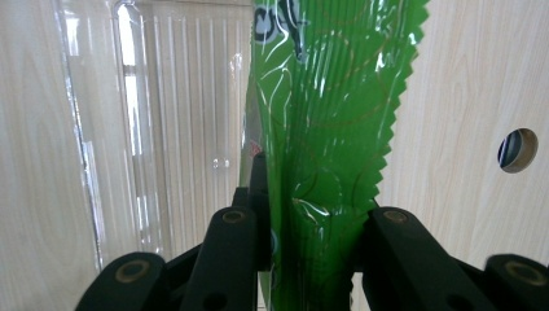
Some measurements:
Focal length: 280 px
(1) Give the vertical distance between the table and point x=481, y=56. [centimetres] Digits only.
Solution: 0.0
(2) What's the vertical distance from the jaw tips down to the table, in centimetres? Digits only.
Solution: 13.9
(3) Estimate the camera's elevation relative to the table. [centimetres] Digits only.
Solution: 24.3
